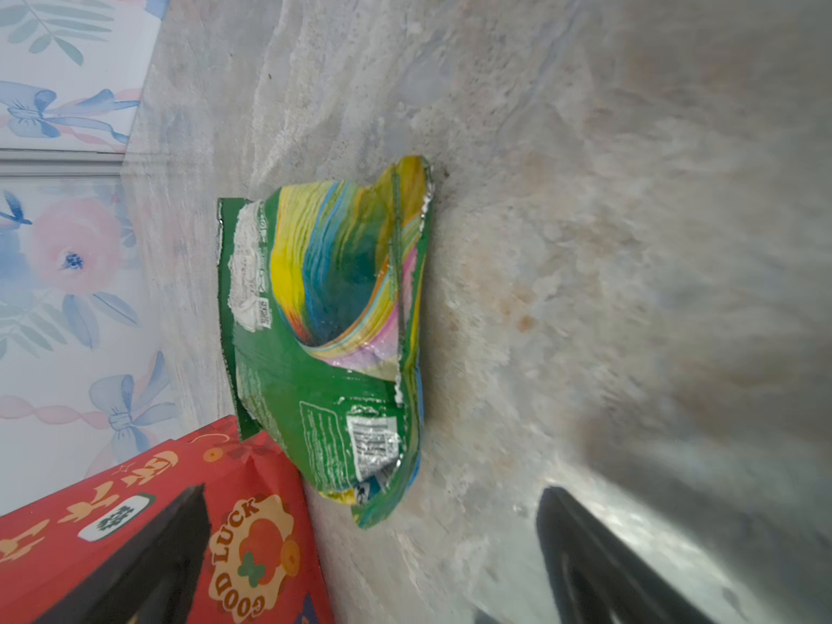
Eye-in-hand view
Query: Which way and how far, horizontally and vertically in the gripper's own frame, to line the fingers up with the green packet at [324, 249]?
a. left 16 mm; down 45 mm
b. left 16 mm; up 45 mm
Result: b.
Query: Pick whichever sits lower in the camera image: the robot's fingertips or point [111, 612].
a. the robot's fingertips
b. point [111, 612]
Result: b.
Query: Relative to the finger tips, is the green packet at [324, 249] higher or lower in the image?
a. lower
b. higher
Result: b.
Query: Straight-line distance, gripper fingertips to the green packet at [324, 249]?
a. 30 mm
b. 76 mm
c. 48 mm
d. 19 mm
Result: b.
